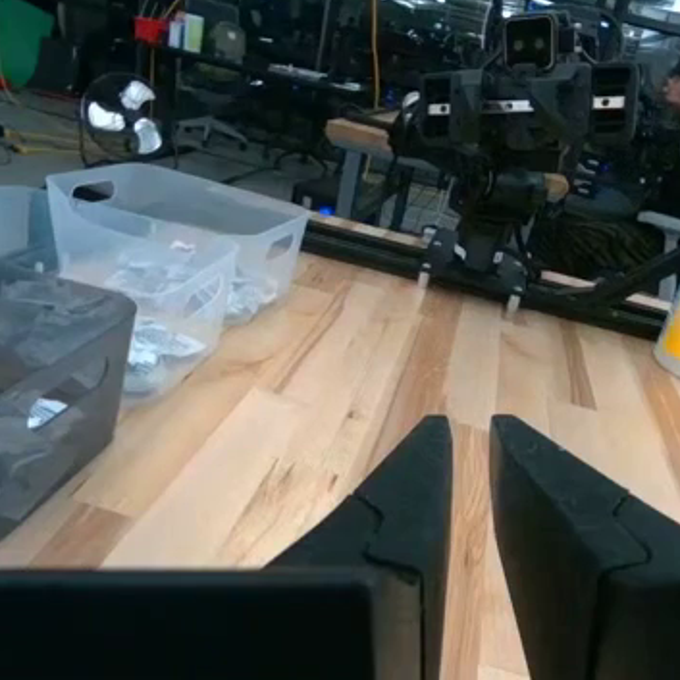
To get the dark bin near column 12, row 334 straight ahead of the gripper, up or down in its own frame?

down

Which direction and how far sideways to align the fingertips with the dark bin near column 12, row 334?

left 9.7 inches

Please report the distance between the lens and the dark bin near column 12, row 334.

14.3 inches

